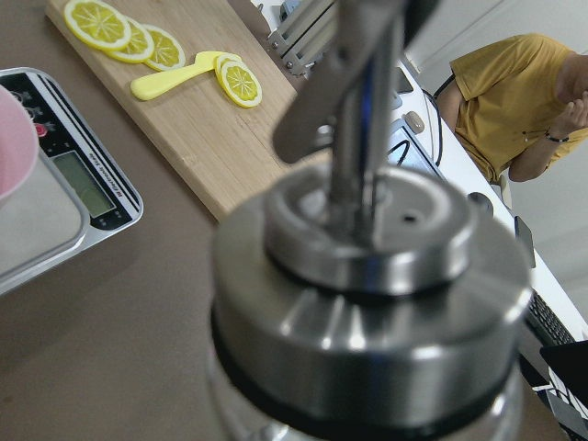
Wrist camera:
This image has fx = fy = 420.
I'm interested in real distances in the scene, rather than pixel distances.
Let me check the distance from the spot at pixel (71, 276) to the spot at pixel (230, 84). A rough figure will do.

about 10 inches

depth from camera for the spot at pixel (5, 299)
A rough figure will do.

about 11 inches

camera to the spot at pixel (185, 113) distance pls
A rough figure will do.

about 17 inches

